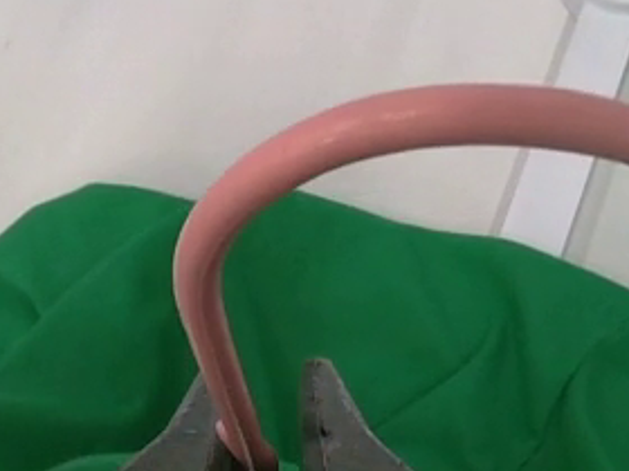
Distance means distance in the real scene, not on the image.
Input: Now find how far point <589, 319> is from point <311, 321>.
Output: ~4.7 inches
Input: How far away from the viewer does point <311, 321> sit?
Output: ~15.4 inches
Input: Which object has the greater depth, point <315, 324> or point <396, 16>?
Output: Point <396, 16>
